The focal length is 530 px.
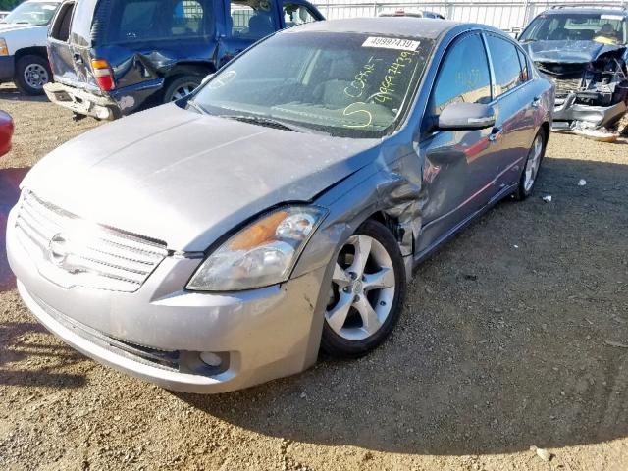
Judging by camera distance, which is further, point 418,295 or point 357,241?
point 418,295

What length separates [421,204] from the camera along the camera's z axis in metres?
3.04

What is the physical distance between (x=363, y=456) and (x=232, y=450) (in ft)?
1.80

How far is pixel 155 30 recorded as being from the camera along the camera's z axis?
21.5ft

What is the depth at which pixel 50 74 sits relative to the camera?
10781 mm

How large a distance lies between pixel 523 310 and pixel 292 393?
1.63 metres

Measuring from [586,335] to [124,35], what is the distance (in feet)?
18.9

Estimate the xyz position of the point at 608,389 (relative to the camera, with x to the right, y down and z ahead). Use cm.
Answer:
(148, 77, 266)

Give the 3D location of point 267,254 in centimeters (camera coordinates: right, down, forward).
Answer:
(-19, 8, 212)

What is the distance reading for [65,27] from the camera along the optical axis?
7.06 m

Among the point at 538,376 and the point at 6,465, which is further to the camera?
the point at 538,376

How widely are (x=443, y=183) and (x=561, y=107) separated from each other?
17.8 feet

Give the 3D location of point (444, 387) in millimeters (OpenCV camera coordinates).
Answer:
(646, 748, 2621)

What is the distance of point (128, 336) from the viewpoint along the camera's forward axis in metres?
2.09

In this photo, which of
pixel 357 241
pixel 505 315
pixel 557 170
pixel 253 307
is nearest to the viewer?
pixel 253 307

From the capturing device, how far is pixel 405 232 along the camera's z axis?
9.50 ft

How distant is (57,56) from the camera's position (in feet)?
22.5

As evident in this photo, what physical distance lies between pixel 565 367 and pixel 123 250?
2286 mm

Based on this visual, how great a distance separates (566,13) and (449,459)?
361 inches

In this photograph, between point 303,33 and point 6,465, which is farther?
point 303,33

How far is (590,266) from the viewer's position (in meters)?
3.93

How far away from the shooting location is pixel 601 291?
11.7 feet

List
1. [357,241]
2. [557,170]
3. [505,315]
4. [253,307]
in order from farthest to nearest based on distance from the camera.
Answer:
[557,170] > [505,315] > [357,241] > [253,307]
